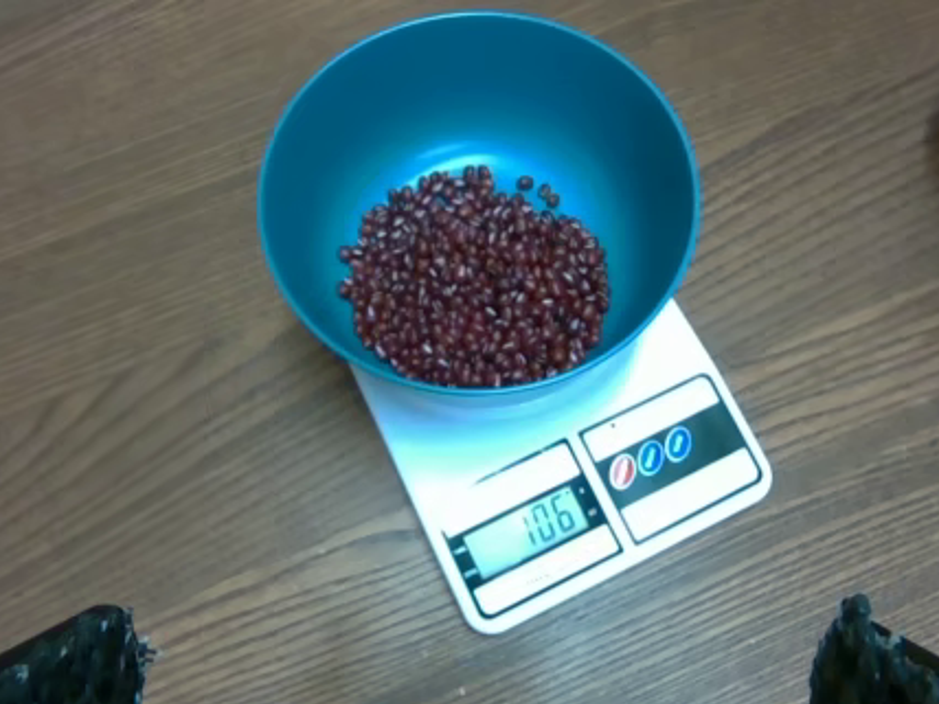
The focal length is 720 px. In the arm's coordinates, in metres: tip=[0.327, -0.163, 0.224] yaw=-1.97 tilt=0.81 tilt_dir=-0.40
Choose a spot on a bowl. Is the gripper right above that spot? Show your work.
Bowl: pixel (650, 178)
Spot straight below the gripper: (482, 657)
Error right in the image ≈ 0.070 m
Error up in the image ≈ 0.191 m
Image right, in the arm's axes = (cos(yaw), sin(yaw)) = (cos(-1.97), sin(-1.97)) = (-0.389, -0.921)
Image up, in the arm's axes = (-sin(yaw), cos(yaw)) = (0.921, -0.389)
Move = error right · image right + error up · image up = 0.070 · (-0.389, -0.921) + 0.191 · (0.921, -0.389) = (0.149, -0.139) m
Target = tip + move = (0.327, -0.163) + (0.149, -0.139) = (0.476, -0.302) m
Length of the move = √(0.149² + (-0.139)²) = 0.204 m
Lined up (within 0.02 m)? 0.204 ≥ 0.02, so no
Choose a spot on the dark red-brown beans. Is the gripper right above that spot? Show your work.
Dark red-brown beans: pixel (477, 277)
Spot straight below the gripper: (482, 657)
Error right in the image ≈ -0.003 m
Error up in the image ≈ 0.157 m
Image right, in the arm's axes = (cos(yaw), sin(yaw)) = (cos(-1.97), sin(-1.97)) = (-0.389, -0.921)
Image up, in the arm's axes = (-sin(yaw), cos(yaw)) = (0.921, -0.389)
Move = error right · image right + error up · image up = -0.003 · (-0.389, -0.921) + 0.157 · (0.921, -0.389) = (0.146, -0.058) m
Target = tip + move = (0.327, -0.163) + (0.146, -0.058) = (0.473, -0.221) m
Length of the move = √(0.146² + (-0.058)²) = 0.157 m
Lined up (within 0.02 m)? 0.157 ≥ 0.02, so no
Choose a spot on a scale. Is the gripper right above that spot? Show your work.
Scale: pixel (422, 450)
Spot straight below the gripper: (482, 657)
Error right in the image ≈ -0.027 m
Error up in the image ≈ 0.087 m
Image right, in the arm's axes = (cos(yaw), sin(yaw)) = (cos(-1.97), sin(-1.97)) = (-0.389, -0.921)
Image up, in the arm's axes = (-sin(yaw), cos(yaw)) = (0.921, -0.389)
Move = error right · image right + error up · image up = -0.027 · (-0.389, -0.921) + 0.087 · (0.921, -0.389) = (0.091, -0.009) m
Target = tip + move = (0.327, -0.163) + (0.091, -0.009) = (0.418, -0.172) m
Length of the move = √(0.091² + (-0.009)²) = 0.091 m
Lined up (within 0.02 m)? 0.091 ≥ 0.02, so no
